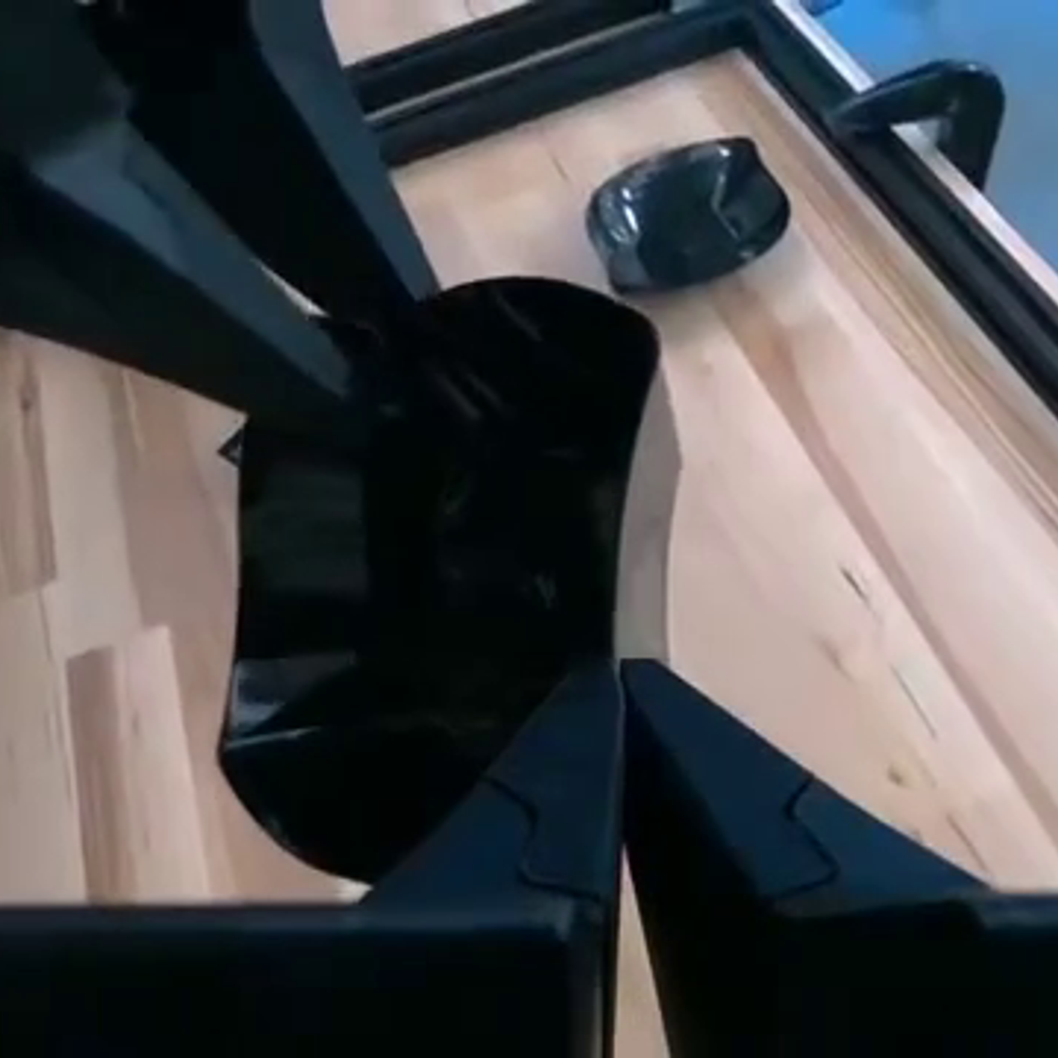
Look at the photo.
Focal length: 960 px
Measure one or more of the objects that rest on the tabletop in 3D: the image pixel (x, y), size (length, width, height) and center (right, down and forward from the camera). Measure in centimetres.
- small black bowl: [686, 216]; [8.7, 6.4, 2.9]; [7.2, -13.7, 43.8] cm

